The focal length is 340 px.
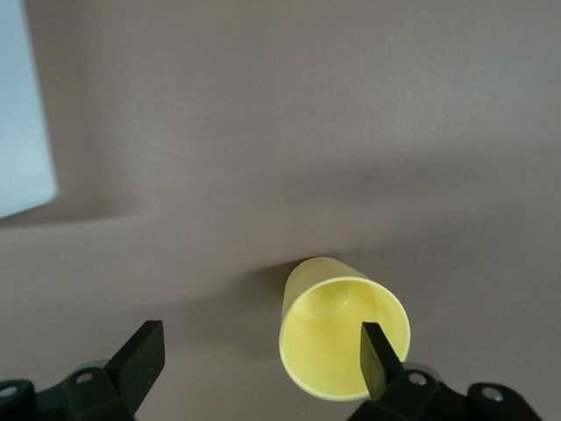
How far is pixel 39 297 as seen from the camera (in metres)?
0.260

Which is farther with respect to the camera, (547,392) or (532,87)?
(547,392)

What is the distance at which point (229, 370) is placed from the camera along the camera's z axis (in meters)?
0.280

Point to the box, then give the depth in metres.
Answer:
(21, 106), 0.241 metres

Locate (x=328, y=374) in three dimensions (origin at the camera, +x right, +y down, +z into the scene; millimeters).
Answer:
(29, 102, 214)

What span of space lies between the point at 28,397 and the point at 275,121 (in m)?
0.212

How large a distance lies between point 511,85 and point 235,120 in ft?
0.720

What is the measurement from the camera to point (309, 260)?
0.266 m

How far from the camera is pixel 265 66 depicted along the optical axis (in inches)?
9.87

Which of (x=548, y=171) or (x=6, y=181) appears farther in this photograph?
(x=548, y=171)

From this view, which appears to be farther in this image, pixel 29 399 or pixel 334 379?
pixel 334 379

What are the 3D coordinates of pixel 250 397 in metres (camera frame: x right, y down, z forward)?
(-0.028, 0.155, 0.286)

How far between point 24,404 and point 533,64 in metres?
0.363

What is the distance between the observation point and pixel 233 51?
248 millimetres

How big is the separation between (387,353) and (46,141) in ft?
0.866

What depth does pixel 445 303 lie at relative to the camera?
288mm

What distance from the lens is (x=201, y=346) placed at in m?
0.275

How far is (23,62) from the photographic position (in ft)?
0.778
